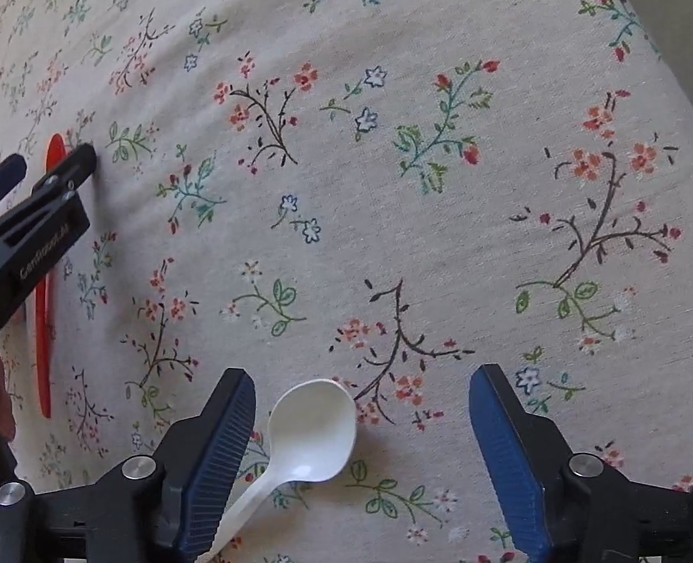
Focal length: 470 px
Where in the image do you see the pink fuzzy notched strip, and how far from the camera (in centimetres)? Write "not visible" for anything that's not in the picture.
not visible
